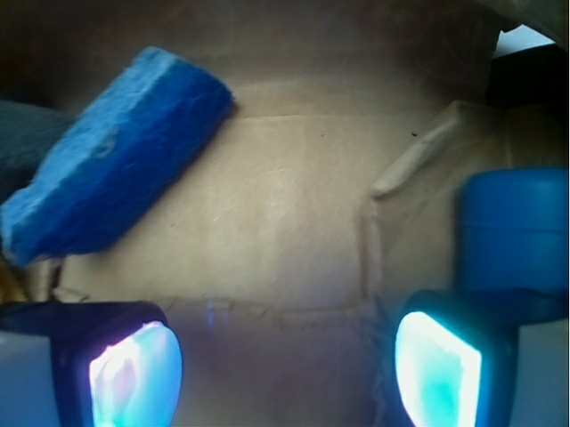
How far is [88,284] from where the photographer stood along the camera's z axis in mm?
97

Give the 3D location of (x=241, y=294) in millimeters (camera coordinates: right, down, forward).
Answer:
(-9, 25, 95)

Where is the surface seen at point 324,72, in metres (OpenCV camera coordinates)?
(0.018, -0.049, 0.098)

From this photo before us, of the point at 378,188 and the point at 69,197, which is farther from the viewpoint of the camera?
the point at 378,188

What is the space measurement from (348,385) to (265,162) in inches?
3.04

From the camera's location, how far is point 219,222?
97 mm

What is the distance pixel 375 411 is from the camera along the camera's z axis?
0.295 feet

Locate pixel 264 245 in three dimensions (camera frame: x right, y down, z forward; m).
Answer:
(-0.002, 0.009, 0.096)

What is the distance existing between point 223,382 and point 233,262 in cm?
3.9

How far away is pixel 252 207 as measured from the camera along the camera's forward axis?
9.7cm

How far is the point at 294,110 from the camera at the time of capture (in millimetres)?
99

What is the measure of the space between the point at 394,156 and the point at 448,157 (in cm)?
1.7

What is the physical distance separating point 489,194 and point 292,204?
0.179 feet

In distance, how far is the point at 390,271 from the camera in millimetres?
92

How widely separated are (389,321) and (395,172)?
4.7cm

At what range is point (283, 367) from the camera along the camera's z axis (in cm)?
9.3

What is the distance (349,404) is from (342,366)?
12 millimetres

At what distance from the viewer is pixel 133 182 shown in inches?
3.24

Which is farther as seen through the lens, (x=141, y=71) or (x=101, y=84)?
(x=101, y=84)

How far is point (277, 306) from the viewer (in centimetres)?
9.4

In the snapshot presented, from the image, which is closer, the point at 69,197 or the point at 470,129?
the point at 69,197
